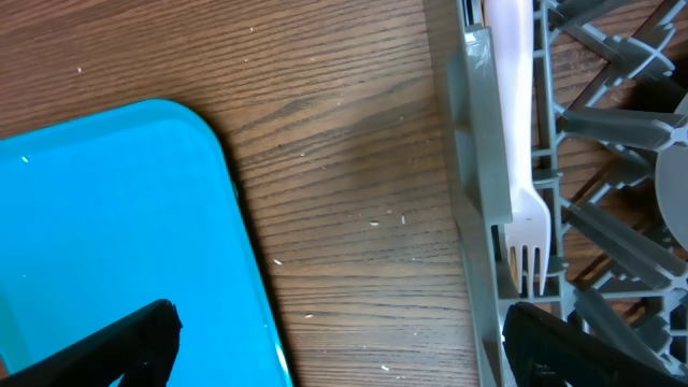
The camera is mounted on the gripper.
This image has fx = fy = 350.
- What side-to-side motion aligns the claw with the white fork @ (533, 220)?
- I'd say 10 centimetres right.
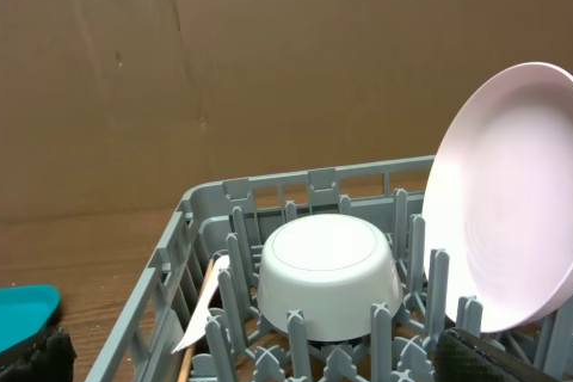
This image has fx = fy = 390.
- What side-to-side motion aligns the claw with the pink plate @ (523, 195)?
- I'd say 18 centimetres right.
